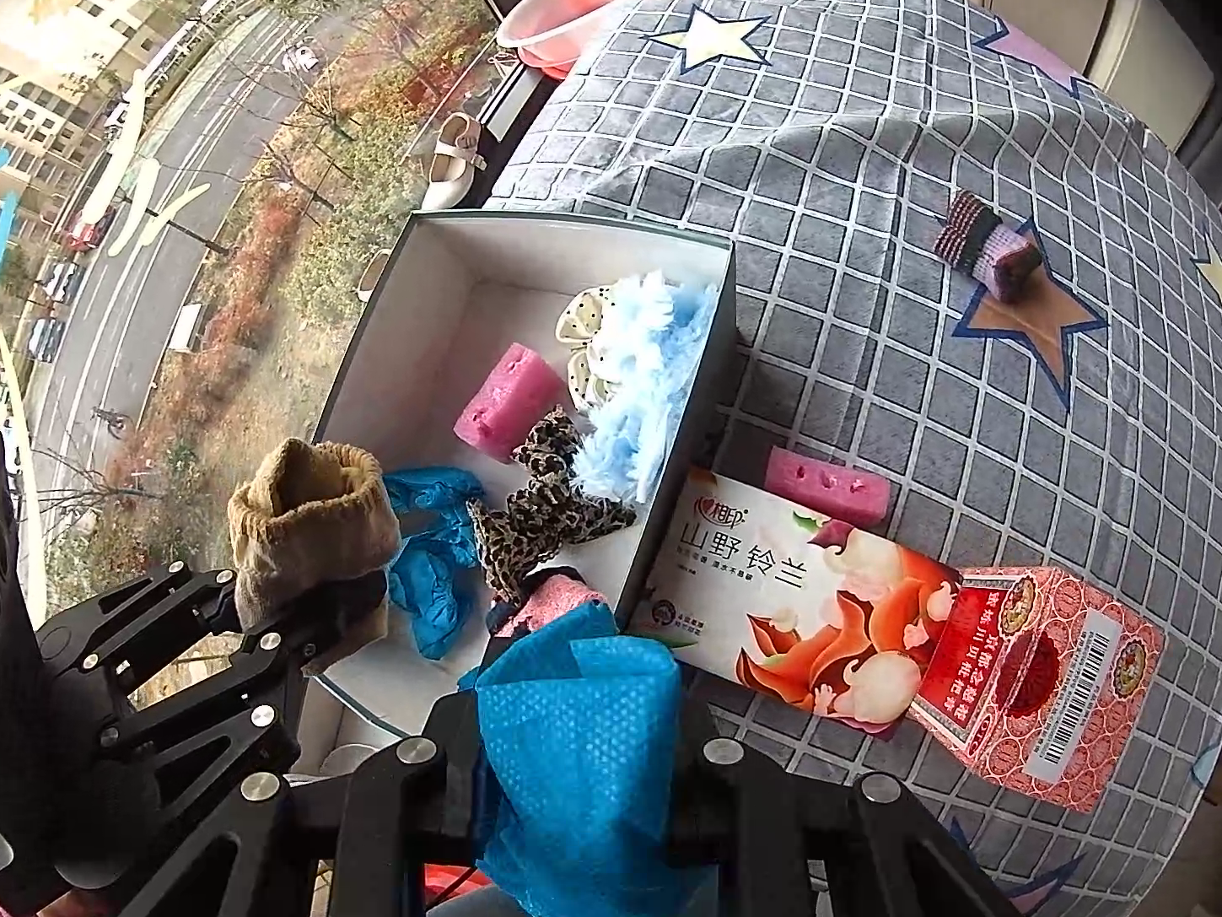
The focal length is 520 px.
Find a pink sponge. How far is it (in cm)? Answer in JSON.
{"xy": [502, 401], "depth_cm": 30.6}
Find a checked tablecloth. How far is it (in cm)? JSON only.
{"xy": [860, 153], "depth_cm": 27.8}
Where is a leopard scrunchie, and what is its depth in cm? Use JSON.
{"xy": [550, 507], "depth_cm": 29.0}
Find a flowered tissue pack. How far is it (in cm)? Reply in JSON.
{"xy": [803, 607], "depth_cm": 22.4}
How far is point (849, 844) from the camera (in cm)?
6.0
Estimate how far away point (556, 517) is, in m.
0.30
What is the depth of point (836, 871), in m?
0.06
